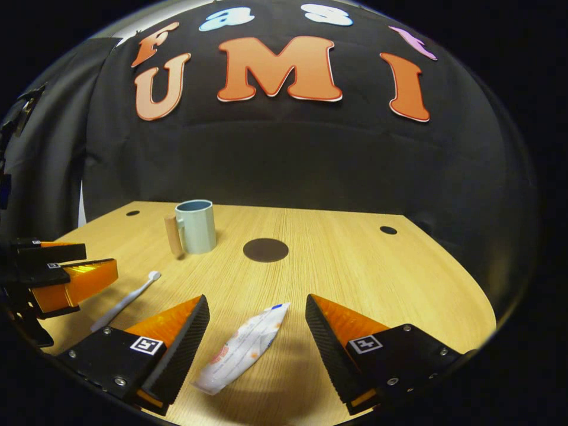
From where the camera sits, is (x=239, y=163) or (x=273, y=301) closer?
(x=273, y=301)

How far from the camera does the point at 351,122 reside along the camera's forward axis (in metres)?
0.406

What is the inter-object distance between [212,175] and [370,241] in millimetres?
473

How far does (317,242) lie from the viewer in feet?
1.174

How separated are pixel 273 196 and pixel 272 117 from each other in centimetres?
25.2

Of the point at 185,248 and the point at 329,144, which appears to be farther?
the point at 329,144

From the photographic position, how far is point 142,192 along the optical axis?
58.3 cm

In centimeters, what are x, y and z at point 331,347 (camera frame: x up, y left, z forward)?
(-8.1, -3.0, 7.5)

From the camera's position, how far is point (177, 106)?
42.3cm

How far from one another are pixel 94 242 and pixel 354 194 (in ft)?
2.339

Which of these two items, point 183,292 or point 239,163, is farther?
point 239,163

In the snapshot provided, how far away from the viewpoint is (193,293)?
206 millimetres

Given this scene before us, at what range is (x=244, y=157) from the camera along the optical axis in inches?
19.46

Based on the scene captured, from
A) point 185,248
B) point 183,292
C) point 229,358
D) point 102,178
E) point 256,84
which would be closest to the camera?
point 229,358

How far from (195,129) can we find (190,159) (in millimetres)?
109

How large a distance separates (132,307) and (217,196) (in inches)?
18.07

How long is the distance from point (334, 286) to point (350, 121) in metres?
0.421

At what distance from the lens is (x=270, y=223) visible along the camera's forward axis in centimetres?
43.8

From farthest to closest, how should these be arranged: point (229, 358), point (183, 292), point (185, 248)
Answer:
point (185, 248) > point (183, 292) > point (229, 358)

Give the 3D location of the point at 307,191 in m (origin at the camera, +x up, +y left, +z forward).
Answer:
(0.067, -0.069, 0.528)

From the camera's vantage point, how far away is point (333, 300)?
8.40 inches

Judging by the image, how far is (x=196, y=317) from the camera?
97mm

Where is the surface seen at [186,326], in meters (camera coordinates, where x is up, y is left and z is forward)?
(-0.078, 0.055, 0.082)
